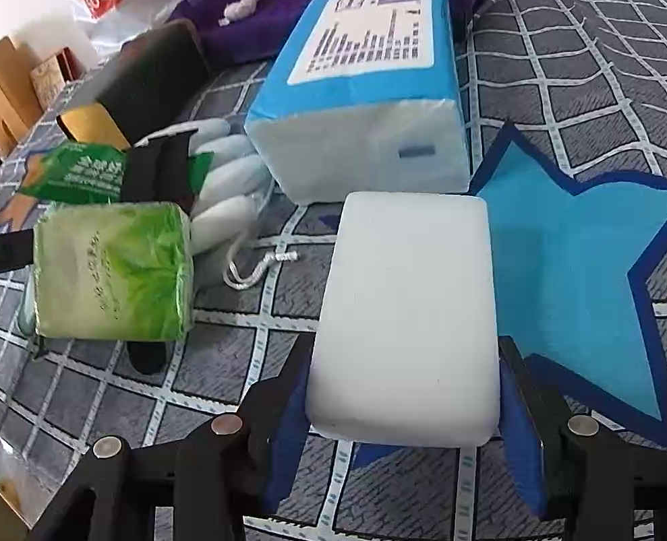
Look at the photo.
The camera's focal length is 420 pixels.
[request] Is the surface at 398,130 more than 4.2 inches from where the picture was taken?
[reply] Yes.
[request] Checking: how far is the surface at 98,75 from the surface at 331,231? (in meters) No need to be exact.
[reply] 0.26
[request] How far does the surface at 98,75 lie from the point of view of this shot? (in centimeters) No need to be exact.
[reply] 28
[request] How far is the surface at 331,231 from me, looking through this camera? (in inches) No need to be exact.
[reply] 7
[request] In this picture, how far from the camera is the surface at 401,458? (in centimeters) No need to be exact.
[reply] 12
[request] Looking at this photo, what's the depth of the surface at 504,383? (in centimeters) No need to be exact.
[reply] 9
